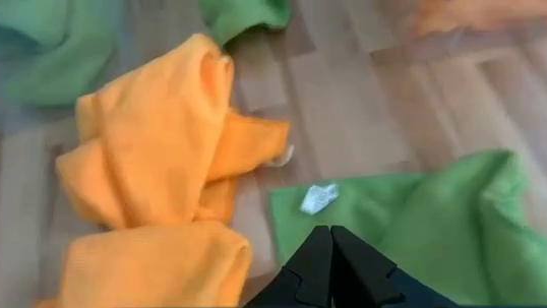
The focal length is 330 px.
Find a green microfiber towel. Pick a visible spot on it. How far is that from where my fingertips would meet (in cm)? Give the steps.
Where the fingertips would meet: at (333, 240), depth ≈ 10.9 cm
Green microfiber towel: at (231, 15), depth ≈ 29.4 cm
Forward = object depth - fingertip depth = 29.4 - 10.9 = 18.5 cm
Right of the fingertips ≈ -7.3 cm
Down from the fingertips ≈ -17.0 cm
Distance = √(forward² + right² + down²) = √(18.5² + (-7.3)² + (-17.0)²) = 26.2 cm
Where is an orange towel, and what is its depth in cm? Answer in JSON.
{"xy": [170, 143], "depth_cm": 24.0}
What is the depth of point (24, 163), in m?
0.297
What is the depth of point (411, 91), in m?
0.301
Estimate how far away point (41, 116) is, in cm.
31.5
